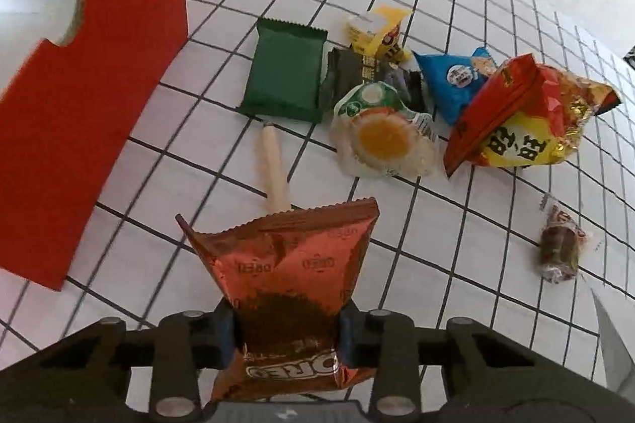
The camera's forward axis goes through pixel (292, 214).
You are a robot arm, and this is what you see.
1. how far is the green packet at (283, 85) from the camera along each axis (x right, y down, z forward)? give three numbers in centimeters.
(-0.2, -7.8, 23.5)
